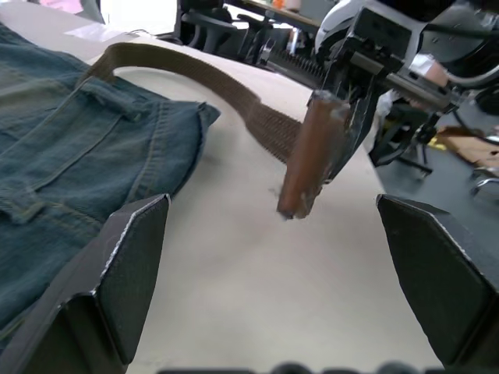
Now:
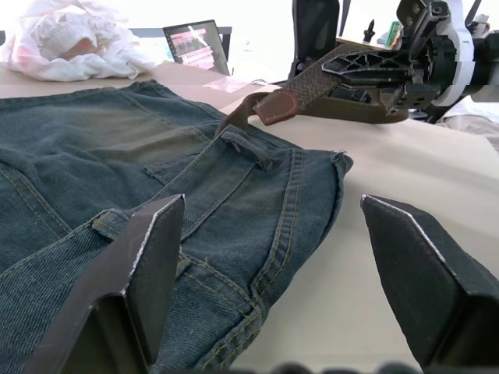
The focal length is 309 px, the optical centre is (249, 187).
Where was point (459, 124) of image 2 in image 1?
hidden
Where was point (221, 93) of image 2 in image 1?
[87, 42]
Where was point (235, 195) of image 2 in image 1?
[97, 146]
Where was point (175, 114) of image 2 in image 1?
[29, 64]
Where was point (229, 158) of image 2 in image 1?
[93, 111]
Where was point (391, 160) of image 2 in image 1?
hidden
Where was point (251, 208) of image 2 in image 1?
[114, 156]
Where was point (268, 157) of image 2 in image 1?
[135, 108]
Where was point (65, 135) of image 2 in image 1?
out of view
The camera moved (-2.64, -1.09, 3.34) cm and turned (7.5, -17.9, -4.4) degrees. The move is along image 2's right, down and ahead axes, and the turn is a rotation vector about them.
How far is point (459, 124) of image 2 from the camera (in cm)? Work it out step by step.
Match in image 1: hidden, so can't triangulate
Depth by eye ≈ 100.5 cm
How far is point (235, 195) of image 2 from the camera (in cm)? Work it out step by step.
Match in image 1: (97, 146)
Lens distortion: small
Without the rotation = (97, 146) rotated by (-7.5, 17.9, 4.4) degrees = (207, 182)
Parallax in x = 207 − 235 = -28 px
Pixels from centre = 207 − 249 = -42 px
Depth = (focal length × move right − pixels from centre × move ahead) / parallax = (309 × (-2.64) − (-42) × 3.34) / (-28) = (-815.76 − (-140.28)) / (-28) = -675.48 / (-28) = 24.1 cm
